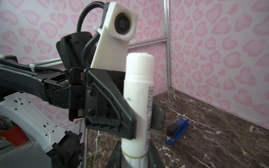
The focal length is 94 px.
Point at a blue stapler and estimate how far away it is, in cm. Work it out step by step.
Position in the image: (177, 131)
Endpoints: (166, 142), (185, 117)
Apparent span = √((185 − 166)² + (142 − 117)²) = 31 px
True span ≈ 14.9 cm
Distance from the camera = focal length × true span ÷ apparent span = 94 × 14.9 ÷ 31 = 45.2 cm
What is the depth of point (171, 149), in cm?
38.0
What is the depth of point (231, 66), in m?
0.46
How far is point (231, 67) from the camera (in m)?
0.46
